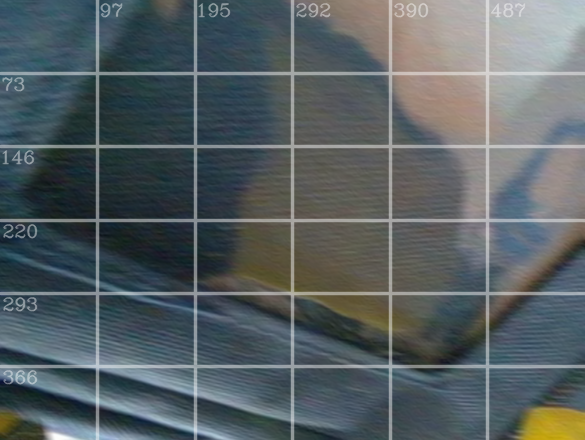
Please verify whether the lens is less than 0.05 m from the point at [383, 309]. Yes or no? No
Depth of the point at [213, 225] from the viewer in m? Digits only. 0.093
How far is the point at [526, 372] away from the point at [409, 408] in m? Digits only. 0.028
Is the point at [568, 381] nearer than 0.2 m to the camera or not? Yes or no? Yes
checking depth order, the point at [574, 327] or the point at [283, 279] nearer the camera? point at [283, 279]
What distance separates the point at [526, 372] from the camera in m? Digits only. 0.121
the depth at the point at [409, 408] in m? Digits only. 0.114
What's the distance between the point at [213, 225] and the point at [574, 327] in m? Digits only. 0.084
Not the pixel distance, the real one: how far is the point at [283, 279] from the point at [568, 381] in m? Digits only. 0.073
